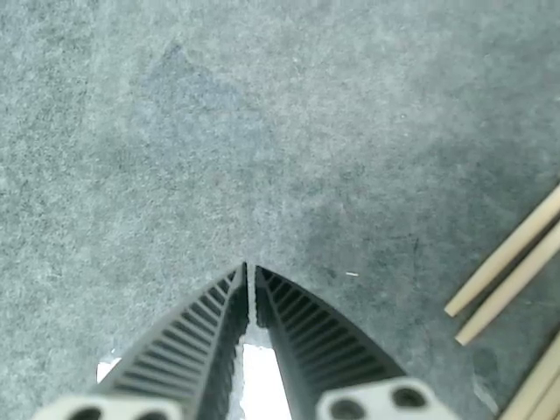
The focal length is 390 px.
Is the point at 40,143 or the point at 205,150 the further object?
the point at 40,143

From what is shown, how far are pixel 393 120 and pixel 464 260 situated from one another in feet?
0.19

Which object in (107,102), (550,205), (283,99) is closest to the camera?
(550,205)

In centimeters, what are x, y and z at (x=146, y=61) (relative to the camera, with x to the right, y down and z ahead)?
(-6.3, -7.2, 19.0)

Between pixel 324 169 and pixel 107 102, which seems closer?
pixel 324 169

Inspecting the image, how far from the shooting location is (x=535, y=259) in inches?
5.32

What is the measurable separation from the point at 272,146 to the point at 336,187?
33mm

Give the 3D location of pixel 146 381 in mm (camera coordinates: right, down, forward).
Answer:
(-27, 35, 81)

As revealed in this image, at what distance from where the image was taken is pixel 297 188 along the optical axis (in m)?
0.16

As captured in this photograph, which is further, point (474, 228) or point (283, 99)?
point (283, 99)

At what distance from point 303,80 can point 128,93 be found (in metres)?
0.09

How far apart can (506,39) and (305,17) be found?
3.12 inches

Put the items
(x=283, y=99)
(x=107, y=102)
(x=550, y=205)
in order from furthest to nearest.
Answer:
1. (x=107, y=102)
2. (x=283, y=99)
3. (x=550, y=205)

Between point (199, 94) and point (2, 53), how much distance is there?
5.00 inches

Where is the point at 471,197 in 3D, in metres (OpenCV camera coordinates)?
(0.071, -0.005, 0.145)

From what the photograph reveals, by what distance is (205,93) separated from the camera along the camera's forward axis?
180 mm

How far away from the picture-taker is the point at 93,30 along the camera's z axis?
7.95 inches

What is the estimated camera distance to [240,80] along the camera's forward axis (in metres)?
0.18

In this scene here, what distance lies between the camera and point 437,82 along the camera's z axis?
0.15 metres

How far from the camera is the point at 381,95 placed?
0.16 metres

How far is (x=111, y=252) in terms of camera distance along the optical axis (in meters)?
0.18

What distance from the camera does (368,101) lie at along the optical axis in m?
0.16

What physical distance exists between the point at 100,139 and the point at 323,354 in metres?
0.16
